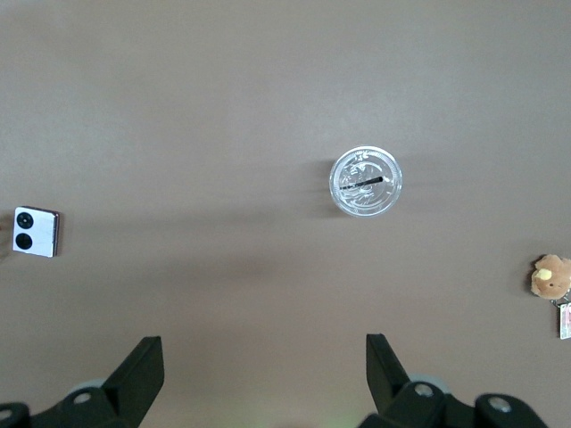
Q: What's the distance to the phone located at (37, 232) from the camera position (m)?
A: About 0.627 metres
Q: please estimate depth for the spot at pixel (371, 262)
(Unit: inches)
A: About 24.6 inches
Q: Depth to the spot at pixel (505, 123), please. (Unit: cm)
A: About 57.7 centimetres
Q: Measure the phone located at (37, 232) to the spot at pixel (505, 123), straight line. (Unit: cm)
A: About 84.9 centimetres
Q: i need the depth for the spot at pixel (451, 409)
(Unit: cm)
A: About 10.1 centimetres
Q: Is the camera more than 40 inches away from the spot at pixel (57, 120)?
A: No
